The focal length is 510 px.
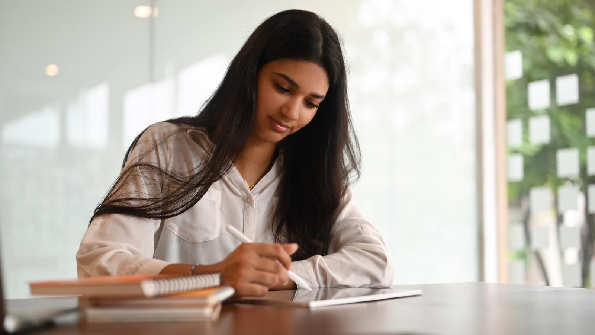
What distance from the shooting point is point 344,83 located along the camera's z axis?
65.0 inches

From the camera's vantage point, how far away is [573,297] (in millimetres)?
1082

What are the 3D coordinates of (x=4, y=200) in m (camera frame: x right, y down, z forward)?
(-1.27, 0.14, 2.20)

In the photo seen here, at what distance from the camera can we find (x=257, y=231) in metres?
1.55

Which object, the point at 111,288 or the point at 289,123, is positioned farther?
the point at 289,123

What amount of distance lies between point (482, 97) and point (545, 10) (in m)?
0.71

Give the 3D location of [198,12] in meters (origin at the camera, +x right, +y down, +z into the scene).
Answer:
(-0.53, -0.82, 2.70)

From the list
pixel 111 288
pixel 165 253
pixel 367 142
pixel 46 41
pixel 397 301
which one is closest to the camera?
pixel 111 288

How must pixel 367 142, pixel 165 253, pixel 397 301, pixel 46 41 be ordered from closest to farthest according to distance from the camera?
pixel 397 301, pixel 165 253, pixel 46 41, pixel 367 142

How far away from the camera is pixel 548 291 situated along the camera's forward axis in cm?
122

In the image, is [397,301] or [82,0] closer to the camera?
[397,301]

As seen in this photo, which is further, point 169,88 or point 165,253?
point 169,88

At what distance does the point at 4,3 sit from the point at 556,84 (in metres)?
3.21

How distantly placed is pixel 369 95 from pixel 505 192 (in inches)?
50.3

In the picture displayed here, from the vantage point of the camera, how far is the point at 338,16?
314cm

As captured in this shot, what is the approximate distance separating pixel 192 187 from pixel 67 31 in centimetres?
143

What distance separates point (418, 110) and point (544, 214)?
1.09m

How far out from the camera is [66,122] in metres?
2.33

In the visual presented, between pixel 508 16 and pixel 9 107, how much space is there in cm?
323

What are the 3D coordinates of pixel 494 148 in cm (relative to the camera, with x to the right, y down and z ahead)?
(140, -14, 363)

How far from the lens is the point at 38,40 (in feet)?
7.49

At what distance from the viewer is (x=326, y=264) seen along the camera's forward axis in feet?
4.19

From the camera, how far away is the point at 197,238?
1429 mm
